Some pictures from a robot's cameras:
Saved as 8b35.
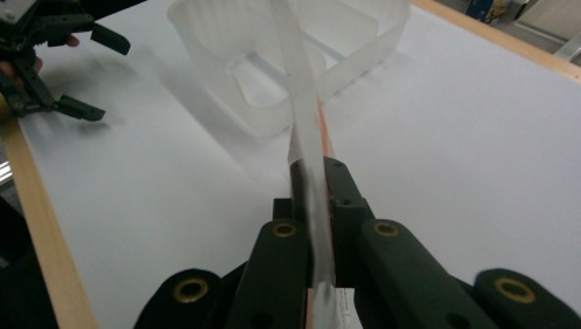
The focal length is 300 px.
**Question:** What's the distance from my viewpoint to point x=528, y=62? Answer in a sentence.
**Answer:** It's about 347 mm away.

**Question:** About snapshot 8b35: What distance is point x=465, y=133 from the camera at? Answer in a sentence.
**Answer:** Its depth is about 298 mm.

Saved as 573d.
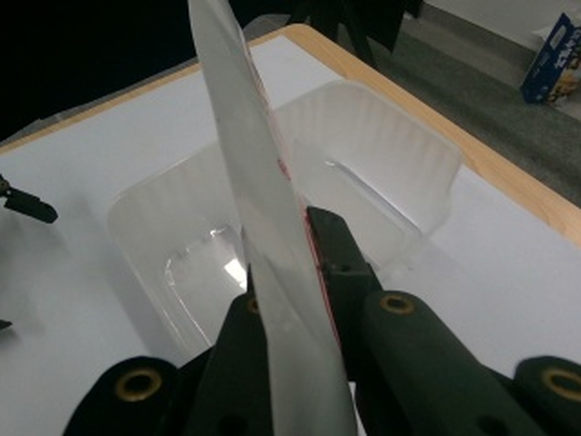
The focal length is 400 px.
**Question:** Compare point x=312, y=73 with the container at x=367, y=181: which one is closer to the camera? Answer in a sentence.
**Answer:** The container at x=367, y=181 sits closer.

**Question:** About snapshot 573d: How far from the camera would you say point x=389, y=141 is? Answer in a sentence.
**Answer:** I'd say 338 mm.

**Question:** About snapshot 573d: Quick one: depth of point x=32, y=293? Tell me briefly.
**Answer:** About 321 mm from the camera.

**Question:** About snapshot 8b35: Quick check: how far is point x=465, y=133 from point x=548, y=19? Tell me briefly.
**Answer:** About 1598 mm, straight-line.

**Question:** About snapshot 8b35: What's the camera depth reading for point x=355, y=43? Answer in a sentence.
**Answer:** Point x=355, y=43 sits about 342 mm away.

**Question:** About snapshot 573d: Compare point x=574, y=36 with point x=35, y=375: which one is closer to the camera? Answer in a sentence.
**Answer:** Point x=35, y=375 is nearer.

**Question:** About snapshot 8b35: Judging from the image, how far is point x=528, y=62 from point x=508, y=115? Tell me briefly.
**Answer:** Somewhere around 97 mm.

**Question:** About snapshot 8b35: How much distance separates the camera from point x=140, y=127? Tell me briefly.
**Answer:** 324 mm or so.

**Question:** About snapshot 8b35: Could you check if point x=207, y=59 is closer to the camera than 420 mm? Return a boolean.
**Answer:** True

